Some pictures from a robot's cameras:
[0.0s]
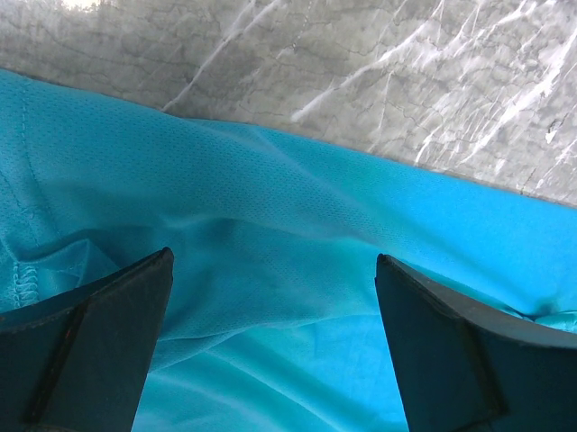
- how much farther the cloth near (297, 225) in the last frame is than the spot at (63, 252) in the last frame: 3.4 cm
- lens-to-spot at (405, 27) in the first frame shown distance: 16.7 cm
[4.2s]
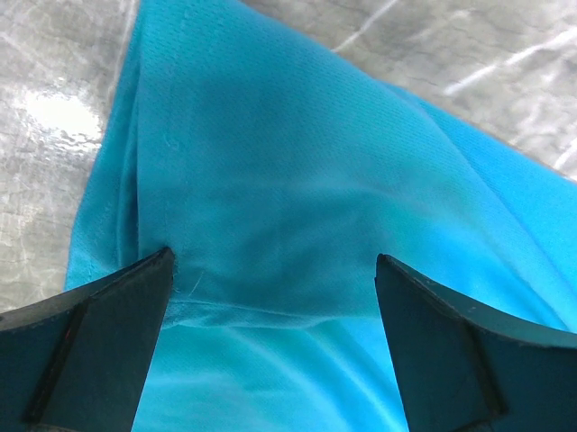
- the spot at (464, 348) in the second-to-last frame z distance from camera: 7.4 cm
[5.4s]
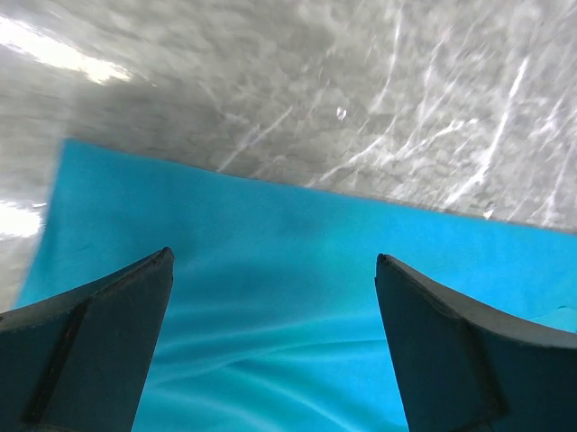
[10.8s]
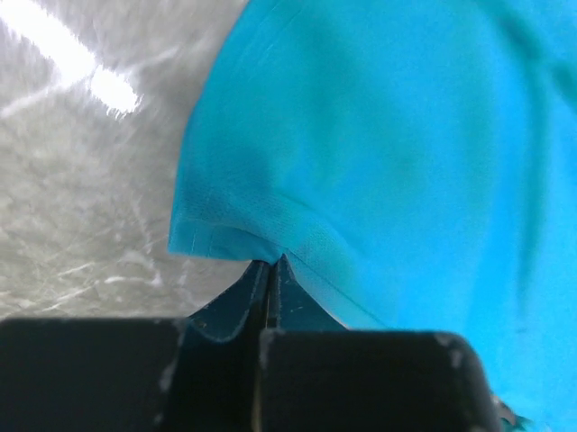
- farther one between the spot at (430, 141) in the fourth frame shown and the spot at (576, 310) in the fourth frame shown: the spot at (576, 310) in the fourth frame shown
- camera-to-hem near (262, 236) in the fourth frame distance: 16.2 cm
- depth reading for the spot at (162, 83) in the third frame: 17.3 cm
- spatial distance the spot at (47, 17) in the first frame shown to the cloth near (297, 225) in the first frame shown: 12.5 cm
